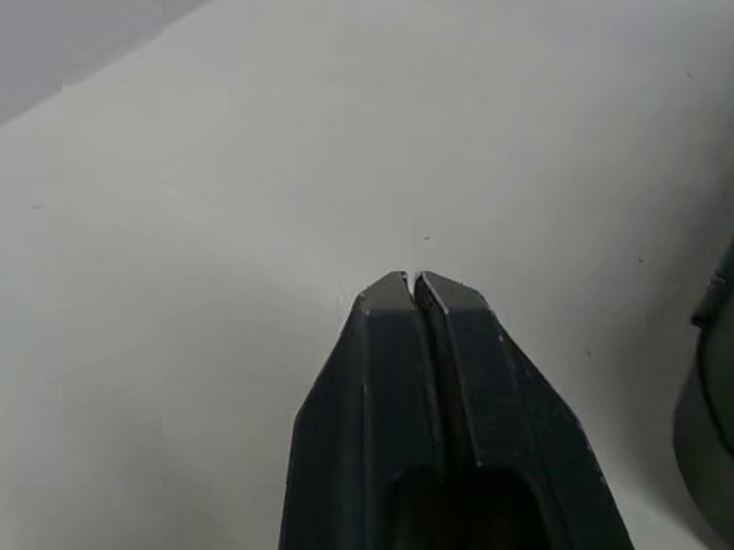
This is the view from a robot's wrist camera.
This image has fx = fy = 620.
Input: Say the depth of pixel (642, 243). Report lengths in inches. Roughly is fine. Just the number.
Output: 6
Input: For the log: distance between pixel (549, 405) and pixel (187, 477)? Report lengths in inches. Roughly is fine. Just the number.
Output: 3
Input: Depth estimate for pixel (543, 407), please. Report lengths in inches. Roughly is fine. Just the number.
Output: 3
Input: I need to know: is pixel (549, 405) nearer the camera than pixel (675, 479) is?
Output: Yes.
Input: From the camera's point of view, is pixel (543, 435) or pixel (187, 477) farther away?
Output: pixel (187, 477)
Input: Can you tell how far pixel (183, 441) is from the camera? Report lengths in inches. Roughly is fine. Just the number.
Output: 5
